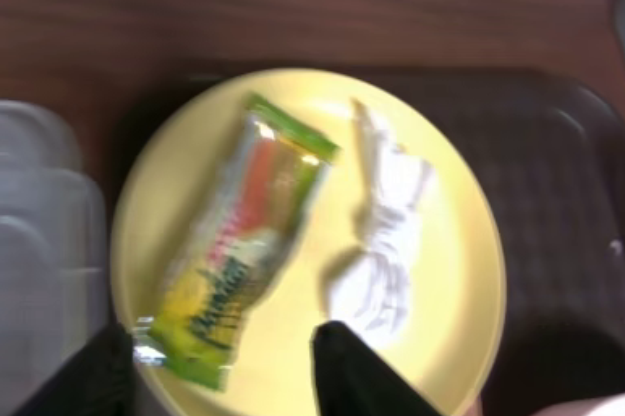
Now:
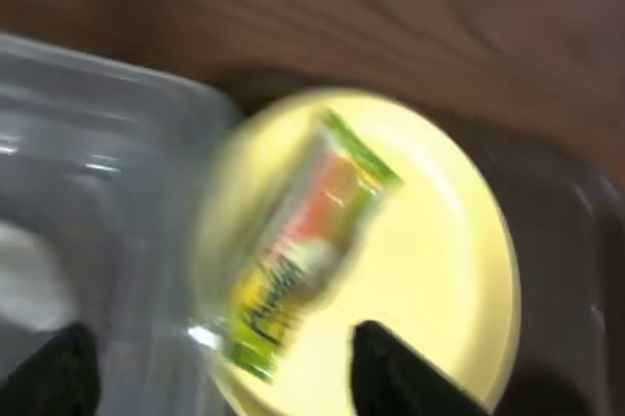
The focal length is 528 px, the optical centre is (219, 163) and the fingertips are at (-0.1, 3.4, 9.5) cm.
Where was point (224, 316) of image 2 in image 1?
[167, 331]
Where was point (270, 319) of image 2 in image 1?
[216, 324]
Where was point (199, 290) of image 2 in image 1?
[132, 310]
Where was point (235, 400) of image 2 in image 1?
out of view
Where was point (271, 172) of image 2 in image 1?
[198, 172]
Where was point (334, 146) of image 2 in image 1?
[264, 130]
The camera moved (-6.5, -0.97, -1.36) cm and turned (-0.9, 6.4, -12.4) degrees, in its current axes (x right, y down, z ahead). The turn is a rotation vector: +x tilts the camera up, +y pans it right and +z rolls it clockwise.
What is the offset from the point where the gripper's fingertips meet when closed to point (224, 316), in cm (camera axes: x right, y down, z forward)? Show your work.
Match in image 1: (167, 331)
Lens distortion: small
Corrected for the turn = (167, 331) rotated by (0.9, -6.4, 12.4) degrees = (73, 304)
Parallax in x = 73 - 224 = -151 px
Pixels from centre = 73 - 219 = -146 px
Depth = (focal length * move right - pixels from centre * move ahead) / parallax = (528 * (-6.5) - (-146) * (-1.36)) / (-151) = (-3432 - 198.56) / (-151) = -3630.56 / (-151) = 24.0 cm
Right of the camera = (x - centre x) * depth / focal length = (224 - 219) * 24.0 / 528 = 0.2 cm
Down from the camera = (y - centre y) * depth / focal length = (316 - 163) * 24.0 / 528 = 7.0 cm
From the fingertips = (right, down, depth) - fingertips = (0.2, 7.0, 24.0) - (-0.1, 3.4, 9.5) = (0.3, 3.6, 14.5) cm
Between the fingers? no
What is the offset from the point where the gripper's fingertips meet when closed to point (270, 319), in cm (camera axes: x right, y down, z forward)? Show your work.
Match in image 1: (216, 324)
Lens distortion: small
Corrected for the turn = (216, 324) rotated by (0.9, -6.4, 12.4) degrees = (123, 306)
Parallax in x = 123 - 270 = -147 px
Pixels from centre = 123 - 219 = -96 px
Depth = (focal length * move right - pixels from centre * move ahead) / parallax = (528 * (-6.5) - (-96) * (-1.36)) / (-147) = (-3432 - 130.56) / (-147) = -3562.56 / (-147) = 24.2 cm
Right of the camera = (x - centre x) * depth / focal length = (270 - 219) * 24.2 / 528 = 2.3 cm
Down from the camera = (y - centre y) * depth / focal length = (319 - 163) * 24.2 / 528 = 7.1 cm
From the fingertips = (right, down, depth) - fingertips = (2.3, 7.1, 24.2) - (-0.1, 3.4, 9.5) = (2.4, 3.7, 14.7) cm
Between the fingers? no
